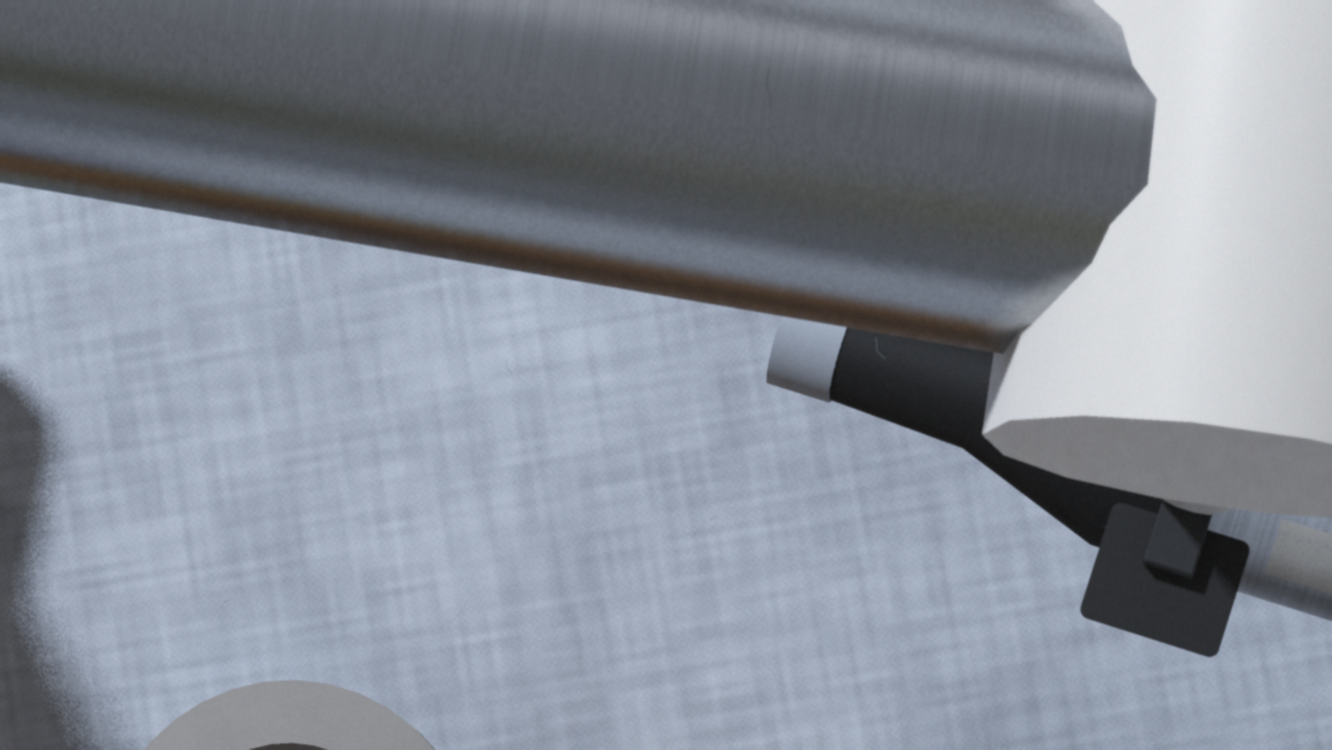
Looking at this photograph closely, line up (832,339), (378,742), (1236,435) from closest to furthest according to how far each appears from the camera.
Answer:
(1236,435) < (832,339) < (378,742)

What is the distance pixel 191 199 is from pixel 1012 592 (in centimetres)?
57.2

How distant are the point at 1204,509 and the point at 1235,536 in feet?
0.302

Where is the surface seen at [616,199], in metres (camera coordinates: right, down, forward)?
(-0.009, -0.032, 0.736)

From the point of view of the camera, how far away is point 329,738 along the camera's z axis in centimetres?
125.2

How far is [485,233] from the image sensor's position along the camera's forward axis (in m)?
0.744

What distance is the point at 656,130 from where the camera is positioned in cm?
73.1

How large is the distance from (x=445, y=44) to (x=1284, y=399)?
0.161 metres

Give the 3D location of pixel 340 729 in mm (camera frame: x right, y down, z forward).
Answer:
(-100, 108, 1252)

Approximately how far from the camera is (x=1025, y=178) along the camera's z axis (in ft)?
2.411

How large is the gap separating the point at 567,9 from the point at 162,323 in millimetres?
591

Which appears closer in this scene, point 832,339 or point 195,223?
point 832,339

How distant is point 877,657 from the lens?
50.12 inches

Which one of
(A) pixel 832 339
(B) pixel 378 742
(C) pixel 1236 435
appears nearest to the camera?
(C) pixel 1236 435

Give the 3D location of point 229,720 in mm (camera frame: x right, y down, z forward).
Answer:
(-133, 106, 1254)

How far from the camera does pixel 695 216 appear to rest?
73.7 cm

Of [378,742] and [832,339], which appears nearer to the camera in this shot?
[832,339]

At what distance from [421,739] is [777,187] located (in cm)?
54.5

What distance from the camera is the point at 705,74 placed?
2.398 ft

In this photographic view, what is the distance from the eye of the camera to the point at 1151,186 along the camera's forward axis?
735mm

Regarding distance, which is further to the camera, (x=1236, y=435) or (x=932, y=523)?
(x=932, y=523)

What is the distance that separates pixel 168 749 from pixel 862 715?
8.42 inches

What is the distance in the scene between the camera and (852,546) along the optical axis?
127.9cm
